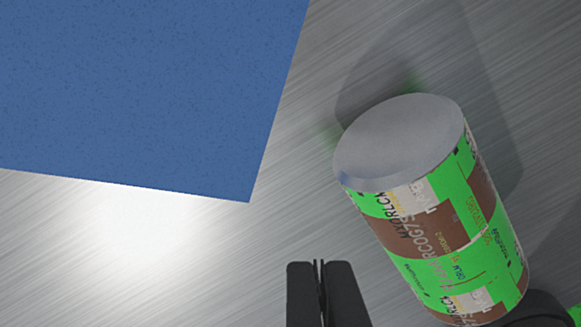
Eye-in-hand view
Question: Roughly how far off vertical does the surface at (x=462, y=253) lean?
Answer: Approx. 89°

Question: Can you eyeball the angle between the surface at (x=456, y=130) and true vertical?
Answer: Approx. 28°

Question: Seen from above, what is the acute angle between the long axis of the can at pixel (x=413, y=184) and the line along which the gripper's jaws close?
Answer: Approx. 59°

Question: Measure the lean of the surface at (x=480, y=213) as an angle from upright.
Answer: Approx. 61°

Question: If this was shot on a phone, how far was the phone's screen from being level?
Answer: Approx. 33°

